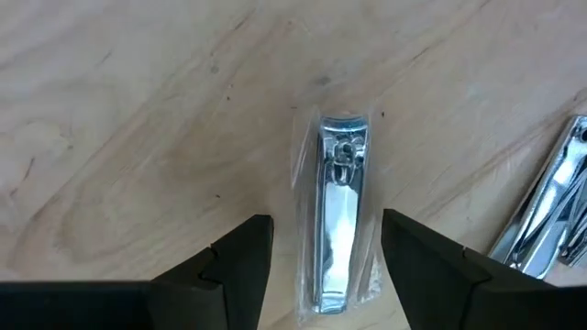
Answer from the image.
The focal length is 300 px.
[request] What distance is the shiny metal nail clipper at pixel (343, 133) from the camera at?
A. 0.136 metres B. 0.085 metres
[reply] B.
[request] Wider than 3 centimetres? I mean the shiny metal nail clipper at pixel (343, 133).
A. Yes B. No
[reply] B.
